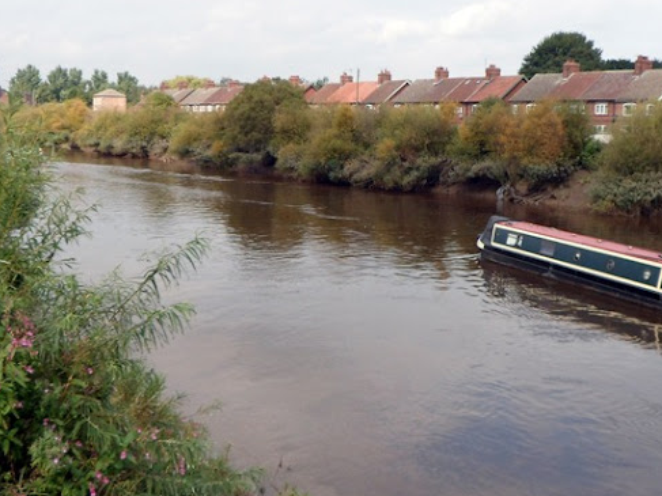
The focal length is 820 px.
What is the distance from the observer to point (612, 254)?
67.6 feet

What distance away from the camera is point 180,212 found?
33704 mm

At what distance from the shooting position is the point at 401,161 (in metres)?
45.2

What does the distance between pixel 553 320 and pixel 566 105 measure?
24.5 m

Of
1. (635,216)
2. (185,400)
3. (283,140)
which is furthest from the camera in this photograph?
(283,140)

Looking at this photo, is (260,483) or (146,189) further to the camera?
(146,189)

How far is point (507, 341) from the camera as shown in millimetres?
16799

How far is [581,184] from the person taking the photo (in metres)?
38.9

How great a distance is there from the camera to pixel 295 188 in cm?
4569

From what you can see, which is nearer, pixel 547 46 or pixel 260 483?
pixel 260 483

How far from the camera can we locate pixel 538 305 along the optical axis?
19997 mm

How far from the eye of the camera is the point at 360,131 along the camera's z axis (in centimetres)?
4809

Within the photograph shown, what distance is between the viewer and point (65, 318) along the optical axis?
7.31 metres

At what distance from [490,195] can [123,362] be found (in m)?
35.5

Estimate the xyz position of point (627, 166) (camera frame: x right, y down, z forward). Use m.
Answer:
(13.36, -3.68, 36.30)

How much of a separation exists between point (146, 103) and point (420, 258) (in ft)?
194

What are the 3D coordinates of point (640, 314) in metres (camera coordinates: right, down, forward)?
(7.34, 1.58, 19.11)

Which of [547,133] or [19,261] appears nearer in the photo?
[19,261]

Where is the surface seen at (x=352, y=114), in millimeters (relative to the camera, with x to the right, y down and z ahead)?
(1302, -7905, 48531)

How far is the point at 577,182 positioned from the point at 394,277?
20.1m

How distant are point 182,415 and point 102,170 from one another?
1740 inches

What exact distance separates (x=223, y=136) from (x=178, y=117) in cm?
1240

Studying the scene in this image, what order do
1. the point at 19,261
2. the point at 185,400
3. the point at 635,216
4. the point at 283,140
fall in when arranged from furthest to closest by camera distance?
1. the point at 283,140
2. the point at 635,216
3. the point at 185,400
4. the point at 19,261
